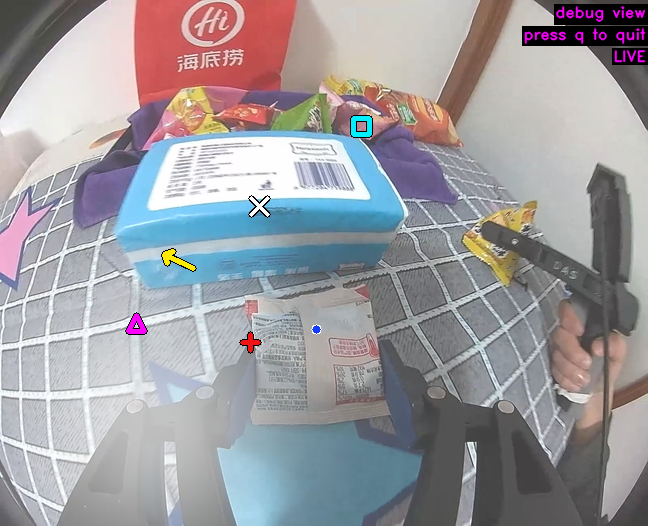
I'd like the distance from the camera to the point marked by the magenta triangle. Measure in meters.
Roughly 0.116 meters
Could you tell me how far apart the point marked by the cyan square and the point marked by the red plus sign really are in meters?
Roughly 0.264 meters
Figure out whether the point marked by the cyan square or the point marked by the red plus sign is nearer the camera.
The point marked by the red plus sign
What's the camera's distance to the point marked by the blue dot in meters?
Roughly 0.112 meters
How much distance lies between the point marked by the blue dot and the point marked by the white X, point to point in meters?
Roughly 0.062 meters
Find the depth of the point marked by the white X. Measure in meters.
Roughly 0.108 meters
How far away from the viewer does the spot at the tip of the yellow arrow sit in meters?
Roughly 0.109 meters
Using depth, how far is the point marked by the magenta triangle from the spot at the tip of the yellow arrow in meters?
Roughly 0.048 meters
